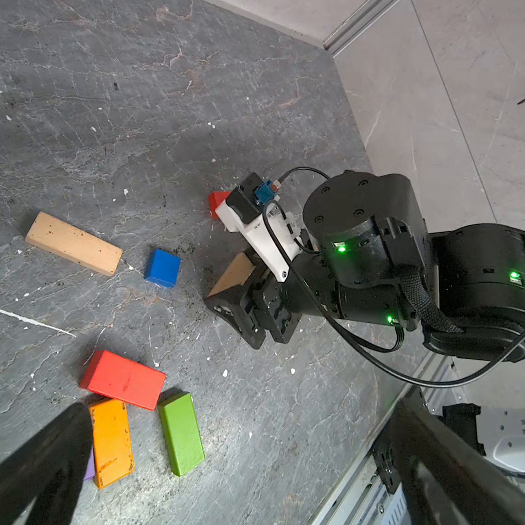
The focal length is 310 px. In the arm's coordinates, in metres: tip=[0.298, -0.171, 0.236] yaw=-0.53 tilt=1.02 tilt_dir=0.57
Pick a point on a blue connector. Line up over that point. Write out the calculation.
Blue connector: at (264, 193)
Spot straight below the gripper: (80, 399)
Offset right in the image ~ 0.104 m
Offset up in the image ~ 0.164 m
Image right, in the arm's axes = (cos(yaw), sin(yaw)) = (cos(-0.53), sin(-0.53)) = (0.863, -0.506)
Image up, in the arm's axes = (-sin(yaw), cos(yaw)) = (0.506, 0.863)
Move = offset right * image right + offset up * image up = 0.104 * (0.863, -0.506) + 0.164 * (0.506, 0.863) = (0.173, 0.089) m
New position = tip + move = (0.298, -0.171) + (0.173, 0.089) = (0.471, -0.082) m
Length of the move = sqrt(0.173**2 + 0.089**2) = 0.195 m
Already lined up (within 0.02 m)? 0.195 >= 0.02, so no
